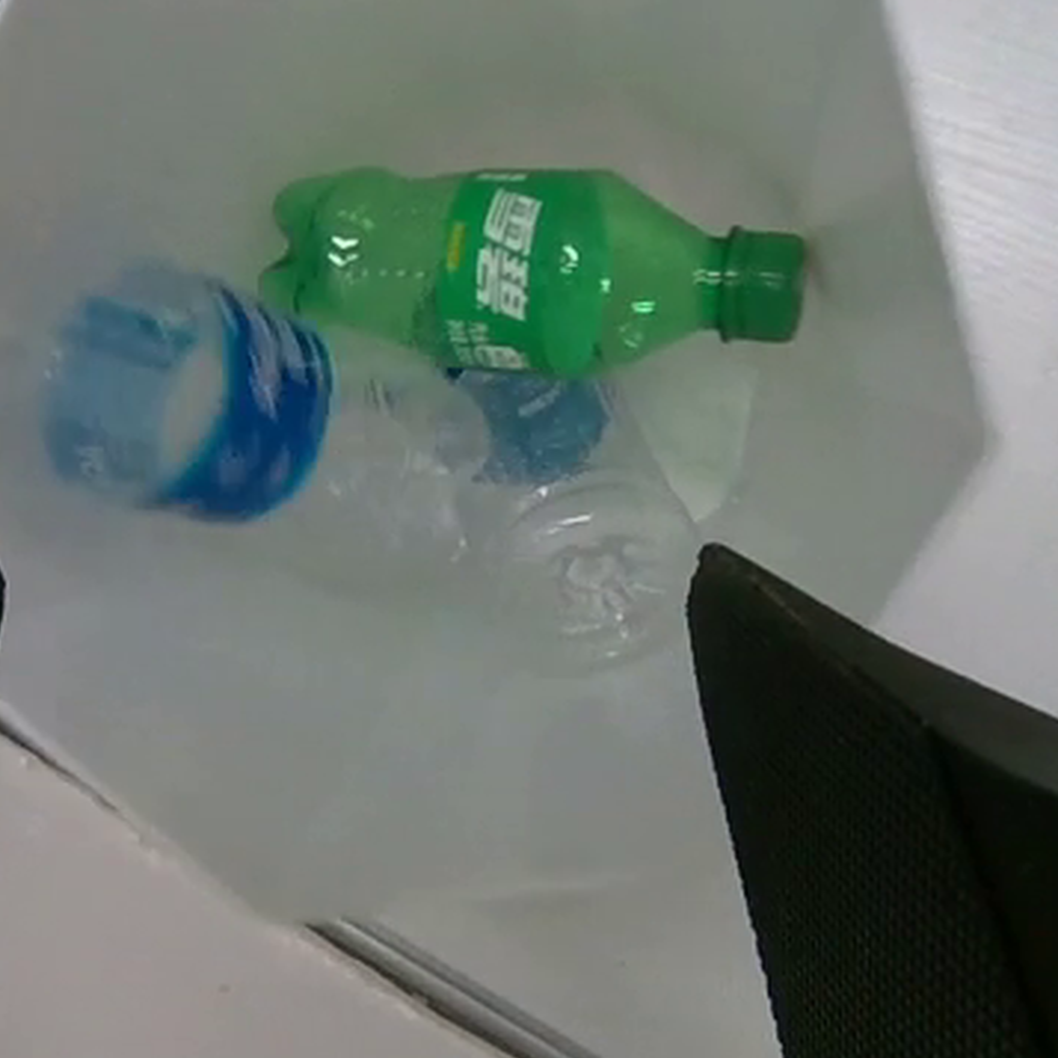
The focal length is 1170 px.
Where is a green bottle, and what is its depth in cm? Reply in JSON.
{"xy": [561, 274], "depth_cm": 31.1}
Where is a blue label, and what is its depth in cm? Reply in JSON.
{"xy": [114, 324], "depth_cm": 29.4}
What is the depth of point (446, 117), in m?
0.337
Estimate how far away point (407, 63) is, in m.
0.312
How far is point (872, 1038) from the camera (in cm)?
9.2
